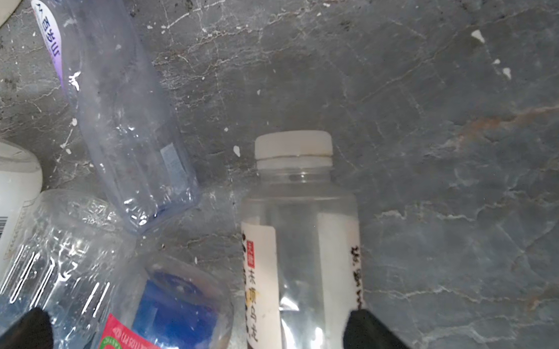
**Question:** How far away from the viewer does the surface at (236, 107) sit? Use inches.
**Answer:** Roughly 8 inches from the viewpoint.

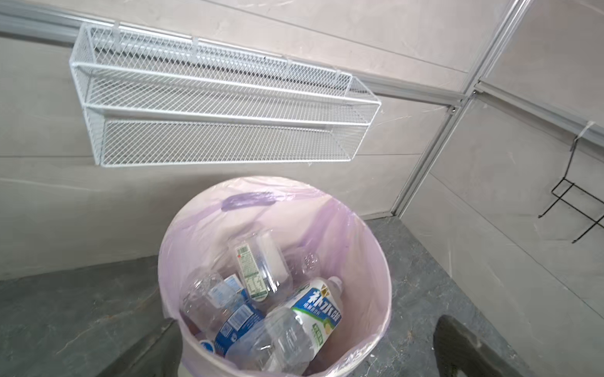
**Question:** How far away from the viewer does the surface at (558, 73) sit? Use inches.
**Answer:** Roughly 22 inches from the viewpoint.

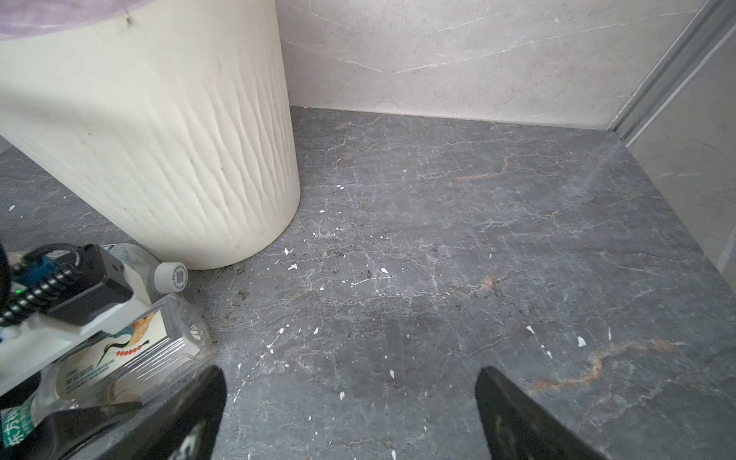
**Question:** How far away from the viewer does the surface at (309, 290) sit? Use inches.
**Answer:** Roughly 12 inches from the viewpoint.

